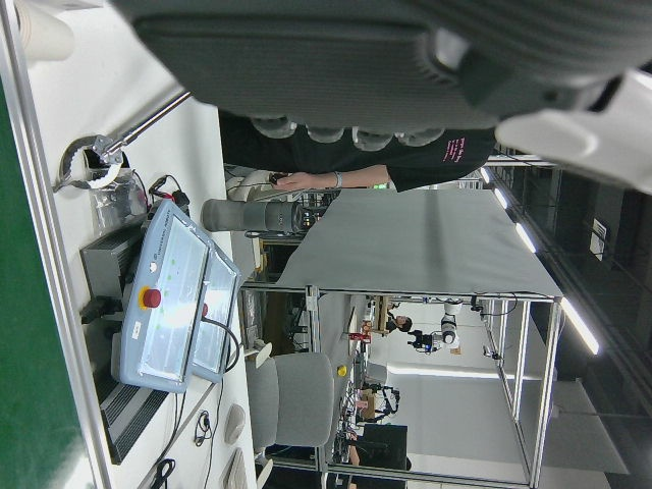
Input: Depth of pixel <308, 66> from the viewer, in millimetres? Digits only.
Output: 85
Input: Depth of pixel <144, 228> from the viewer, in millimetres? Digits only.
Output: 799
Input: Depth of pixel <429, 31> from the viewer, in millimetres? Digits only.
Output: 76
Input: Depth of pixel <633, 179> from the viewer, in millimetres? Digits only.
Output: 96
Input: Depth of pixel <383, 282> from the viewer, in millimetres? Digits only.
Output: 2176
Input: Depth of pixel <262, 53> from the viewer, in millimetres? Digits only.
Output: 84
